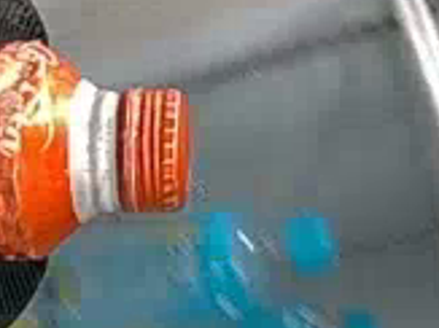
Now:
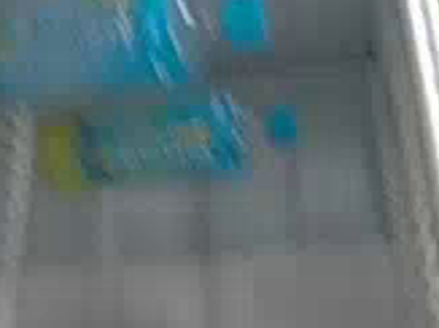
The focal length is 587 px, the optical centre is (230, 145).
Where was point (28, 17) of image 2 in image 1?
[92, 261]
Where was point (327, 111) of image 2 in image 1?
[405, 297]
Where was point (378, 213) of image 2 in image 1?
out of view
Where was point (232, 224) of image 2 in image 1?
out of view
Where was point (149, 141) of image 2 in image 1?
out of view
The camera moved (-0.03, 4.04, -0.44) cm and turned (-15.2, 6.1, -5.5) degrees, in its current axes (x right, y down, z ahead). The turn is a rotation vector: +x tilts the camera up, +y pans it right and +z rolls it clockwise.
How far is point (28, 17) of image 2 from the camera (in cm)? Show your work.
Match in image 1: (92, 261)
Lens distortion: small
Corrected for the turn = (92, 261) rotated by (15.2, -6.1, 5.5) degrees = (23, 88)
Shift in y = 88 - 17 = 71 px
Pixels from centre = 88 - 145 = -57 px
Depth = (focal length * move down - pixels from centre * move ahead) / shift = (587 * 4.04 - (-57) * (-0.44)) / 71 = (2371.48 - 25.08) / 71 = 2346.4 / 71 = 33.0 cm
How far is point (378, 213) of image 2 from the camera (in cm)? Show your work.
Match in image 1: out of view, so can't triangulate
Depth ≈ 56.5 cm
